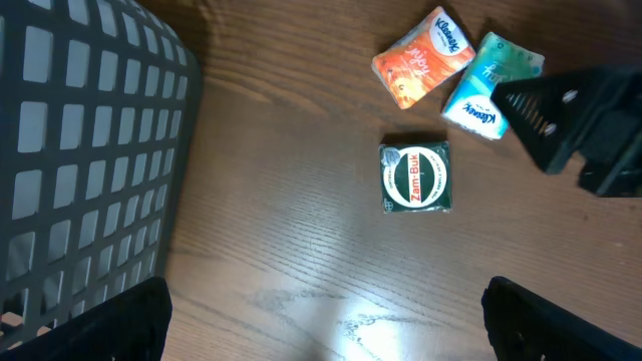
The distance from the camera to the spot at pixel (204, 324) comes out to 386mm.
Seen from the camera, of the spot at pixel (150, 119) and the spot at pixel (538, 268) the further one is the spot at pixel (538, 268).
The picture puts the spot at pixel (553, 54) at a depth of 283mm.
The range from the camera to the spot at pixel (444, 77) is 275mm.
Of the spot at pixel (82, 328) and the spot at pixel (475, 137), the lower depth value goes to the spot at pixel (82, 328).
